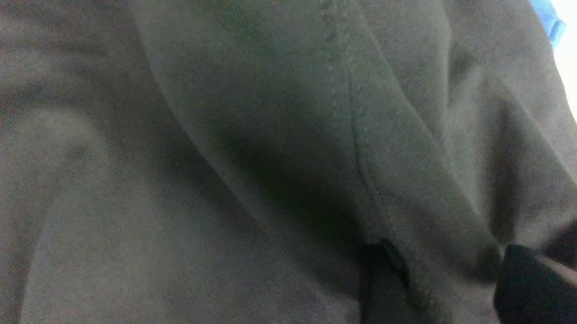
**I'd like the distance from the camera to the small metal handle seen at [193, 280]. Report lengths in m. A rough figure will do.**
Small metal handle not visible.

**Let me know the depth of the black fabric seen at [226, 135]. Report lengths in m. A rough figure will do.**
0.16

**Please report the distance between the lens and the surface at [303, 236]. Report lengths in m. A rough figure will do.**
0.16

